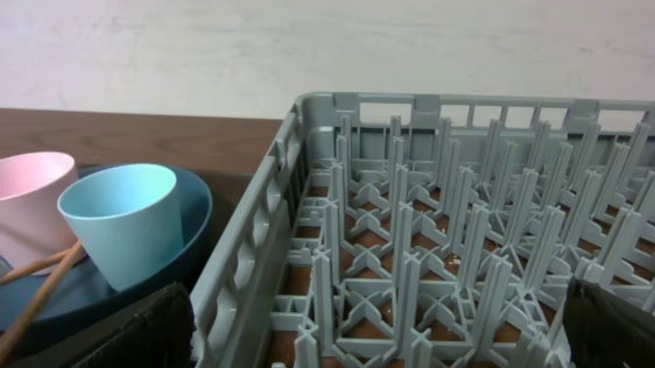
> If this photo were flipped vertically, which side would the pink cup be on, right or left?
left
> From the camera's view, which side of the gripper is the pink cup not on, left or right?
right
